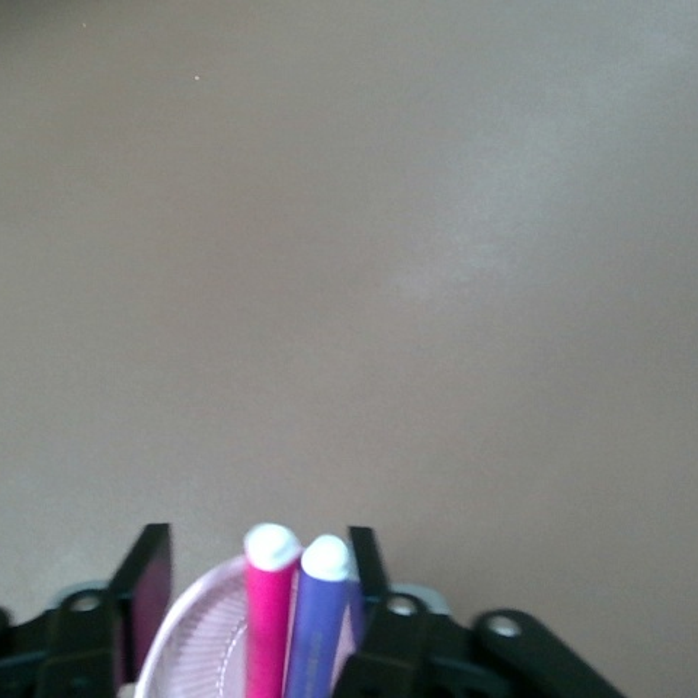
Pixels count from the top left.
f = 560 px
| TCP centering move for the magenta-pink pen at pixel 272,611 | Right by 0.3 centimetres, then down by 1.2 centimetres. |
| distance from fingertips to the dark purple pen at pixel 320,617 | 2.4 centimetres. |
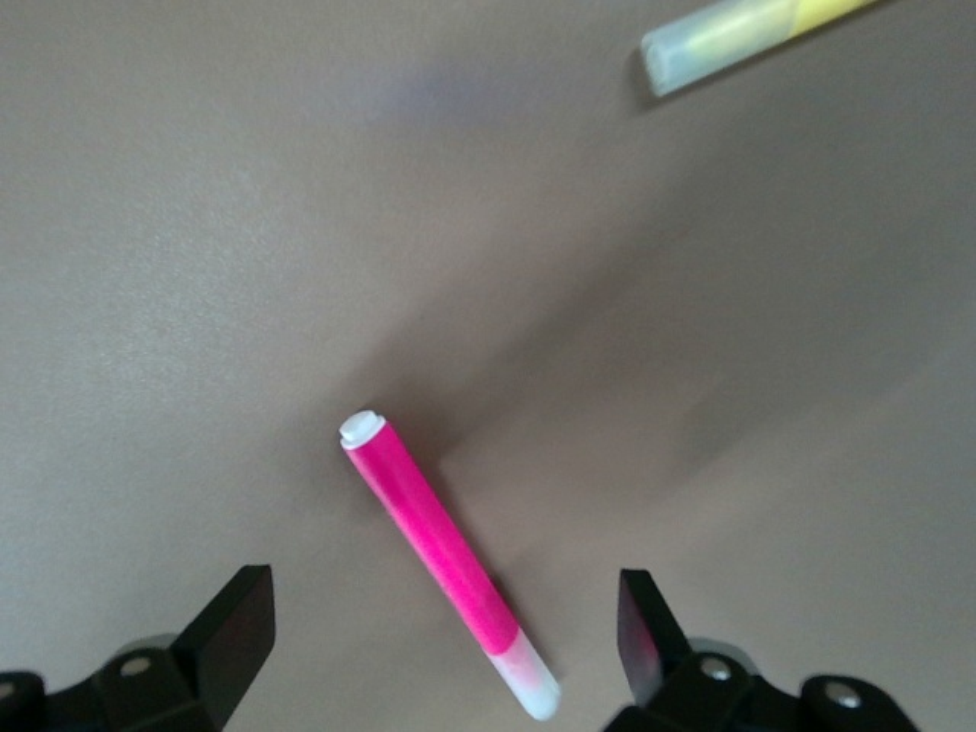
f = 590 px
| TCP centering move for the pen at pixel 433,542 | Left by 0.8 centimetres, then up by 0.0 centimetres. |
